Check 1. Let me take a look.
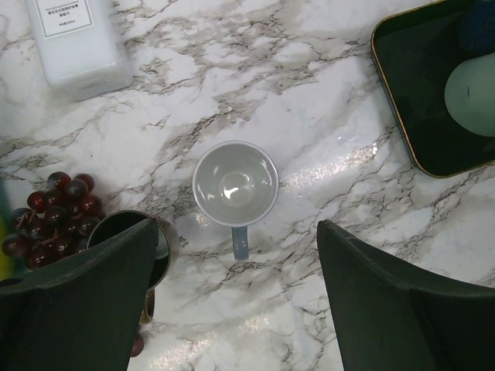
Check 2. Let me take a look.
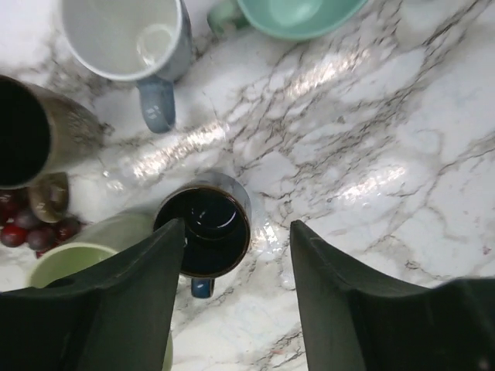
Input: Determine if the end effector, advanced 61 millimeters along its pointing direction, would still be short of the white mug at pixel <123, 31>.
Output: Yes.
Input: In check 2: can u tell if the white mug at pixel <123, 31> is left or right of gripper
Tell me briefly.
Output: For the white mug at pixel <123, 31>, it's left.
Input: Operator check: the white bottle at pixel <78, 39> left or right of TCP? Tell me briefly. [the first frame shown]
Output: Hmm, left.
